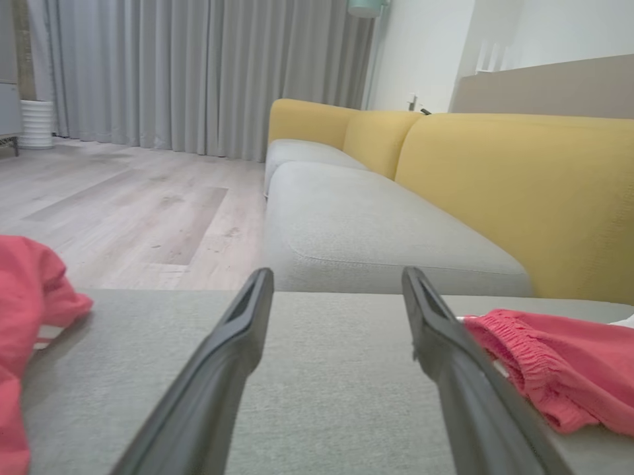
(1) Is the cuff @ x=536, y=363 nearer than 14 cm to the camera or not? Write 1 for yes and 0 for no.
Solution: 0
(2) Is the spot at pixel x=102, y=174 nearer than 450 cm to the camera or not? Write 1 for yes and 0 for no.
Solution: 1
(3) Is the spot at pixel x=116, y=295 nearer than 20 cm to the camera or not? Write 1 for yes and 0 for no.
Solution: 0
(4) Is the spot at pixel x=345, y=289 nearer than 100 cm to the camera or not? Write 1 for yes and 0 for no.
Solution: 1
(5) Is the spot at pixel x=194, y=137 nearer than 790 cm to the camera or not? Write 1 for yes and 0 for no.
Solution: 1
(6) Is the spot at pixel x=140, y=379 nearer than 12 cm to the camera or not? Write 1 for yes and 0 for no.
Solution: 0
